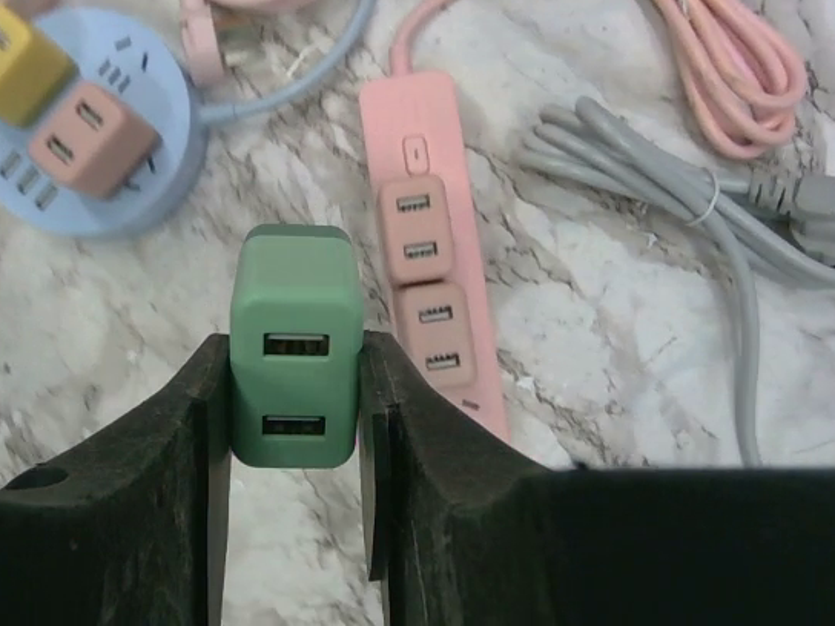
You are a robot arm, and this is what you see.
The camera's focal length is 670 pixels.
If a scanner read the photo column by column starting from the right, which would it reach first: the round blue socket or the teal plug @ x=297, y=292?
=> The teal plug.
In standard image pixel coordinates, would the check x(the round blue socket) < x(the teal plug) pass?
=> Yes.
A rope from the camera is just long enough to reach the round blue socket. Would it reach the teal plug too?
=> Yes.
